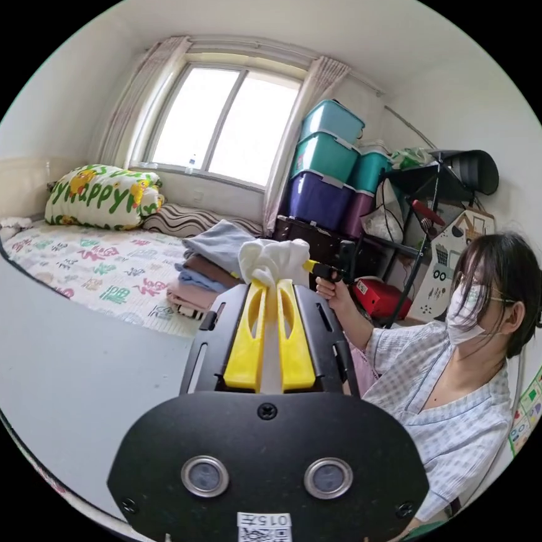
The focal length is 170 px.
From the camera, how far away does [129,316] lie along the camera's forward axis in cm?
43.3

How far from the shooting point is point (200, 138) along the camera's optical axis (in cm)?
162.3

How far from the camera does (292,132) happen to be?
1387 mm

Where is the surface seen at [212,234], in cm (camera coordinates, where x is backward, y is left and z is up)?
(-72.6, 25.7, 16.0)

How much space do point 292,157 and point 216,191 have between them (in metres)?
0.844

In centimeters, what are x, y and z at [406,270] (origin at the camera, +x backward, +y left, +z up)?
(-117.8, -111.1, 1.1)

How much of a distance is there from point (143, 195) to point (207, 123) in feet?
4.102

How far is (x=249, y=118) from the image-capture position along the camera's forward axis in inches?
63.36

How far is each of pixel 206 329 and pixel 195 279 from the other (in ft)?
1.970

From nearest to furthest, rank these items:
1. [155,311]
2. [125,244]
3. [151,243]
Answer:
[155,311] → [125,244] → [151,243]

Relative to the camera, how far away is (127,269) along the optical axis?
662 mm

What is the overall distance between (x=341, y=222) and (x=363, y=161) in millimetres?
574

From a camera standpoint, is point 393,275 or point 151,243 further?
point 393,275

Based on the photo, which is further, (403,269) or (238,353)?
(403,269)

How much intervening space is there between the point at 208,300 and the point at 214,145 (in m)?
1.950

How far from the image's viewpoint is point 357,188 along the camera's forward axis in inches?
49.16

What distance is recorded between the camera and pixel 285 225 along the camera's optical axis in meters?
1.248

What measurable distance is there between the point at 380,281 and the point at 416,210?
2.468 feet

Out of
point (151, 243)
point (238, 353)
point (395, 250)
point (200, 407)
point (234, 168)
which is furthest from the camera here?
point (234, 168)

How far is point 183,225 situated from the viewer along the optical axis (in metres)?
1.396

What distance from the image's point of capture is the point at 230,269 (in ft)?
2.039

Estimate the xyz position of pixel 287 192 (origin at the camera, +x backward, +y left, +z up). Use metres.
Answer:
(-1.516, -0.155, 0.728)
